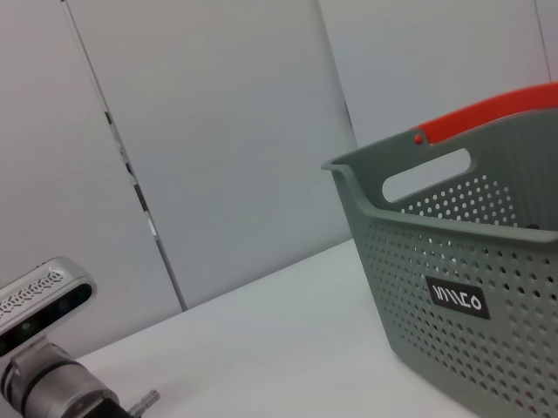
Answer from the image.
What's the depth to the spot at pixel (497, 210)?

57 centimetres from the camera.

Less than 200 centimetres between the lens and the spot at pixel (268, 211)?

yes

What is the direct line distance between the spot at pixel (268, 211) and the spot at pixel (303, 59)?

approx 25 centimetres

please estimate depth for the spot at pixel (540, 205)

56 centimetres.

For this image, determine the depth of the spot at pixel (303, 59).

Depth: 86 centimetres.

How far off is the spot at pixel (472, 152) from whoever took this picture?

It's 56 centimetres away.

